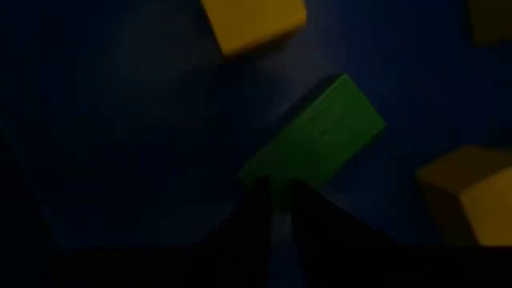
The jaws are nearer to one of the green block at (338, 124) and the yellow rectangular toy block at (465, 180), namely the green block.
